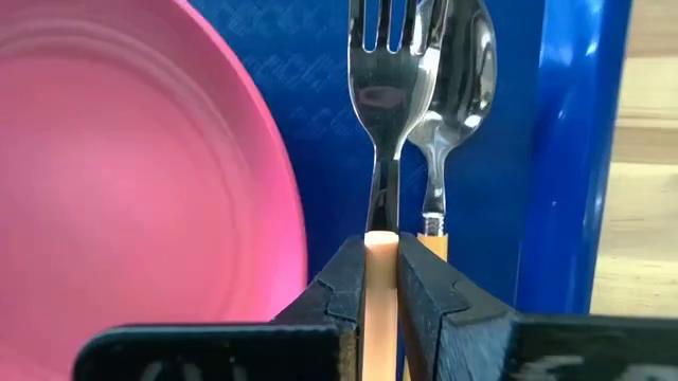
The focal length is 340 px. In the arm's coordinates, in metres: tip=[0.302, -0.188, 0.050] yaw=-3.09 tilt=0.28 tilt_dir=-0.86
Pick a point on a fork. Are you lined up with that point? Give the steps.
Fork: pixel (392, 74)
Where the gripper would land: (388, 214)
Gap right in the image ~ 0.002 m
Gap up in the image ~ 0.057 m
Image right, in the arm's axes = (cos(yaw), sin(yaw)) = (cos(-3.09), sin(-3.09)) = (-0.999, -0.052)
Image up, in the arm's axes = (-sin(yaw), cos(yaw)) = (0.052, -0.999)
Move = gap right * image right + gap up * image up = 0.002 * (-0.999, -0.052) + 0.057 * (0.052, -0.999) = (0.001, -0.057) m
Goal = tip + move = (0.302, -0.188) + (0.001, -0.057) = (0.303, -0.245) m
Length of the move = sqrt(0.001**2 + (-0.057)**2) = 0.057 m
Lined up (within 0.02 m)? 0.057 >= 0.02, so no
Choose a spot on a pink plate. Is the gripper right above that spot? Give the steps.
Pink plate: pixel (152, 223)
Where the gripper would land: (388, 214)
Gap right in the image ~ -0.116 m
Gap up in the image ~ -0.008 m
Image right, in the arm's axes = (cos(yaw), sin(yaw)) = (cos(-3.09), sin(-3.09)) = (-0.999, -0.052)
Image up, in the arm's axes = (-sin(yaw), cos(yaw)) = (0.052, -0.999)
Move = gap right * image right + gap up * image up = -0.116 * (-0.999, -0.052) + (-0.008) * (0.052, -0.999) = (0.115, 0.014) m
Goal = tip + move = (0.302, -0.188) + (0.115, 0.014) = (0.417, -0.174) m
Length of the move = sqrt(0.115**2 + 0.014**2) = 0.116 m
Lined up (within 0.02 m)? 0.116 >= 0.02, so no
